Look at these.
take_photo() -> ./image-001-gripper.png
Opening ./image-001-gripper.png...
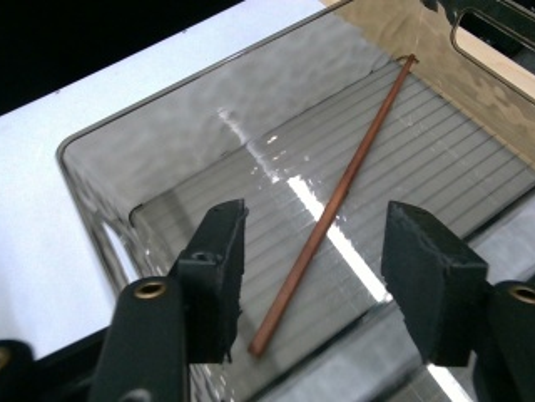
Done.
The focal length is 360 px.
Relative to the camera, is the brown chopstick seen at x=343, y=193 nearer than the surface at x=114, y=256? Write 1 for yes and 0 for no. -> 0
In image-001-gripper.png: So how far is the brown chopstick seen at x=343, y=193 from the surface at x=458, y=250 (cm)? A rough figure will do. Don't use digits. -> sixteen centimetres
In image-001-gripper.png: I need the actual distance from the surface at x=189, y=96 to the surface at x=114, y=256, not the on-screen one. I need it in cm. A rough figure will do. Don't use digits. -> ten centimetres
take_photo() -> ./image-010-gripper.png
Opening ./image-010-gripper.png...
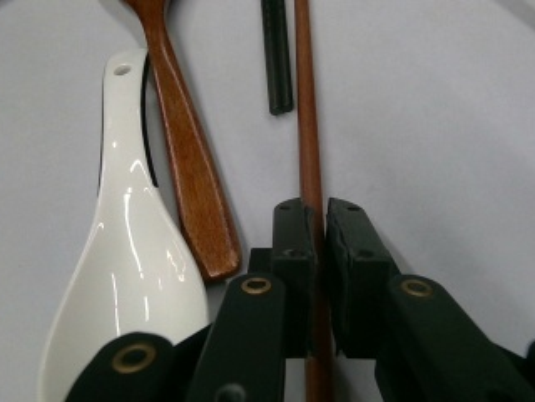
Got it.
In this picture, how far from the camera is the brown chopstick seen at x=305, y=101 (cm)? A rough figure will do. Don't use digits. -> thirteen centimetres
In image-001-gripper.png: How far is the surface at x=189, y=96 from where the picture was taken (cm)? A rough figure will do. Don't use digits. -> twenty-one centimetres
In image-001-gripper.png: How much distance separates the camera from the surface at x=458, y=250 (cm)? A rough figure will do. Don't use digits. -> seven centimetres
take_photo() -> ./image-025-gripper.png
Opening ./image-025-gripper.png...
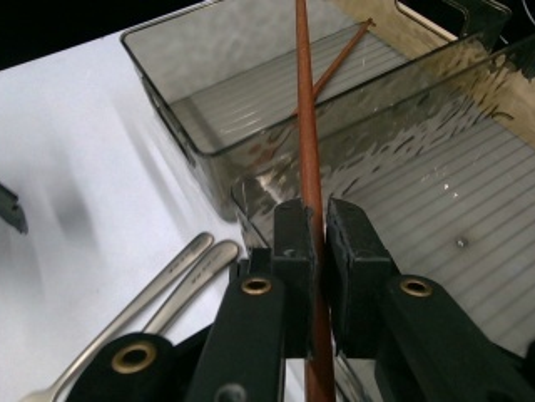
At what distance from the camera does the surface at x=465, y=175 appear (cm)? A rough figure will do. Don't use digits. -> twenty-seven centimetres
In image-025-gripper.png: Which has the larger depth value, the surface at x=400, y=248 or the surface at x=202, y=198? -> the surface at x=202, y=198
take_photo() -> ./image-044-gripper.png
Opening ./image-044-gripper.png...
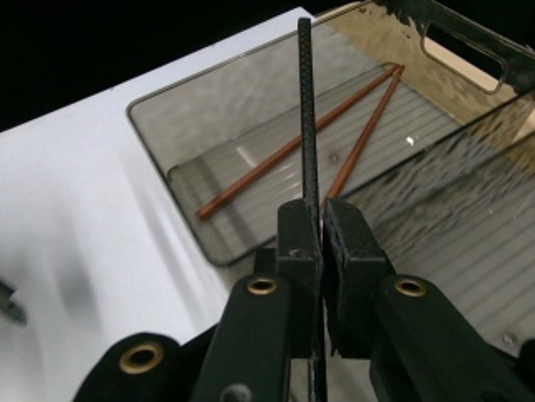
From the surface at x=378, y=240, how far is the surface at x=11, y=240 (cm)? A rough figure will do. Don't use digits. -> twenty-nine centimetres
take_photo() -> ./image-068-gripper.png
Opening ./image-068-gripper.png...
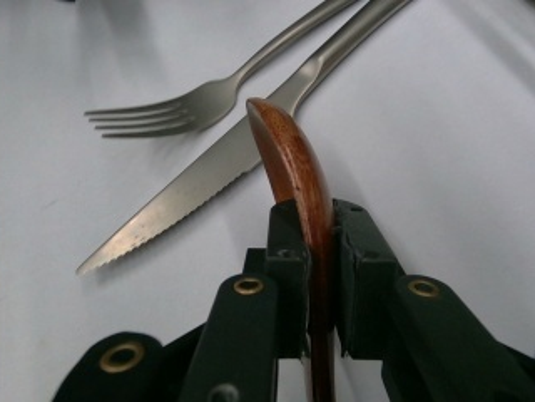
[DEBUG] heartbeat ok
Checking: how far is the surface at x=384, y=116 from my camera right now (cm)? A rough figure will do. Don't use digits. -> fifteen centimetres
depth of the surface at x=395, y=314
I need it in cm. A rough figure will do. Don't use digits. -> six centimetres
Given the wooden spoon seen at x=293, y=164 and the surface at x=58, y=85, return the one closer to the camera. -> the wooden spoon seen at x=293, y=164
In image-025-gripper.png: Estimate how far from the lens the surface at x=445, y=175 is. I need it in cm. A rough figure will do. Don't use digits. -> twenty-seven centimetres
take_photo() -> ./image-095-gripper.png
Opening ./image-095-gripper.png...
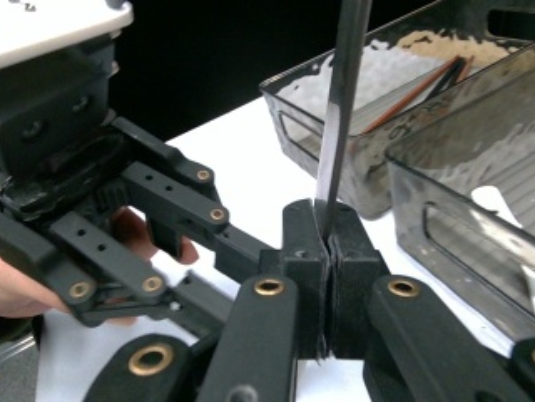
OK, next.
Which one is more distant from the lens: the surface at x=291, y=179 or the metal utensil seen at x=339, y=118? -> the surface at x=291, y=179
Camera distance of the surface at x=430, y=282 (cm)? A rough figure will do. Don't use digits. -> twenty-two centimetres
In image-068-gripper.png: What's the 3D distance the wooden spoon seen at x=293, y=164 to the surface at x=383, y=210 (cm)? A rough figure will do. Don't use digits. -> five centimetres
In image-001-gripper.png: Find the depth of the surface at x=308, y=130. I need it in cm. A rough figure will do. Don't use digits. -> twenty-seven centimetres
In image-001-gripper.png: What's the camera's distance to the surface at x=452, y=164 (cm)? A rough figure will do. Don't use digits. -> twenty-four centimetres
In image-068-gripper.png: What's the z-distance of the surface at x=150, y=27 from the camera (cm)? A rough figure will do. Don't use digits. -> twenty centimetres
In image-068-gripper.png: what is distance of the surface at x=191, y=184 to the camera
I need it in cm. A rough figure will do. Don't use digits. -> fourteen centimetres
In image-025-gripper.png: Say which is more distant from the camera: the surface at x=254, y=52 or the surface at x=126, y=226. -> the surface at x=254, y=52
